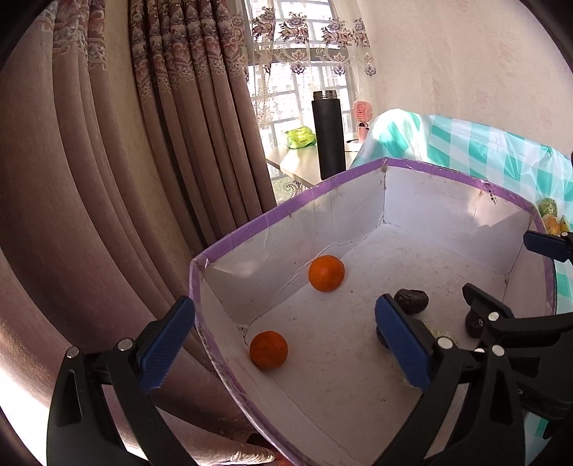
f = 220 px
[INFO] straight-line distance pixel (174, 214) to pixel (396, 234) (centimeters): 67
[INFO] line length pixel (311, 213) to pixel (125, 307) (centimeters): 22
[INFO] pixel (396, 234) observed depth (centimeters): 32
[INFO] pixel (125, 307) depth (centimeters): 15
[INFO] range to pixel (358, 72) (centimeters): 90
